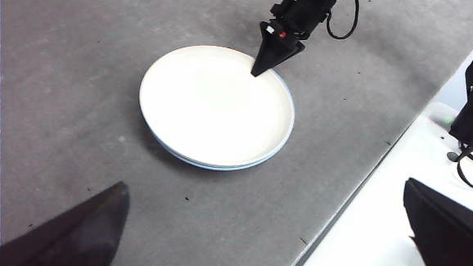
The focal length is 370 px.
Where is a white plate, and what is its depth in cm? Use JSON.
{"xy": [213, 105], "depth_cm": 55.2}
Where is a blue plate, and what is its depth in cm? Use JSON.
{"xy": [192, 160], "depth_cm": 48.0}
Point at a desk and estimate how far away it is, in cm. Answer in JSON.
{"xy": [83, 27], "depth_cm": 68.3}
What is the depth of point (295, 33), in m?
0.55
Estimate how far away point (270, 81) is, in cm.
59.6
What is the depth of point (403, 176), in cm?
55.1
